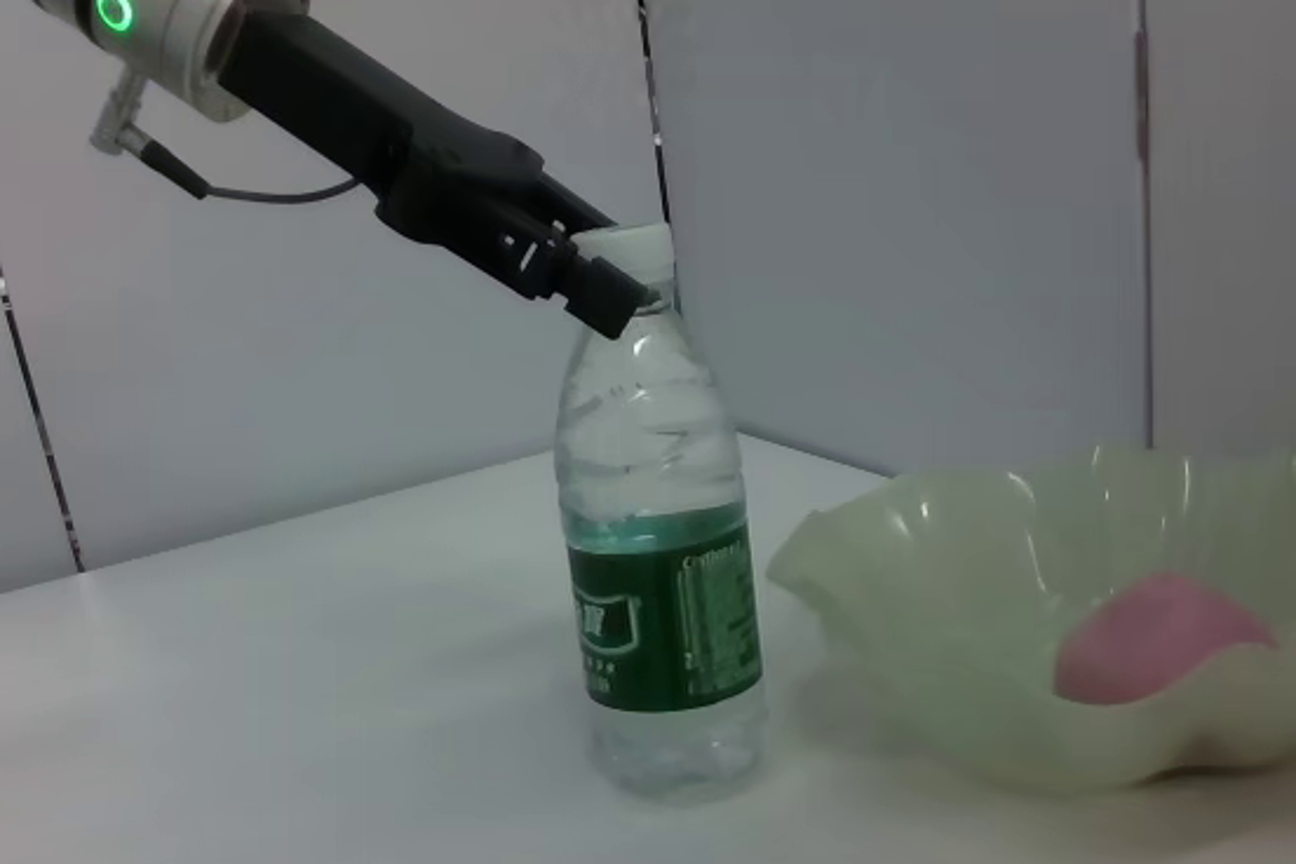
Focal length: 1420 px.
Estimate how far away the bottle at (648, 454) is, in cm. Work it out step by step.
Actual size ≈ 18.2 cm
Endpoints: (625, 229), (683, 797)
Size in pixels = √((683 − 625)² + (797 − 229)²) = 571 px
Distance = focal length × actual size ÷ size in pixels = 1420 × 18.2 ÷ 571 = 45.3 cm
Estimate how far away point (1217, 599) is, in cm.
43.7
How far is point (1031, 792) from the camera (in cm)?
44.5
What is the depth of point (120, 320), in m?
0.81
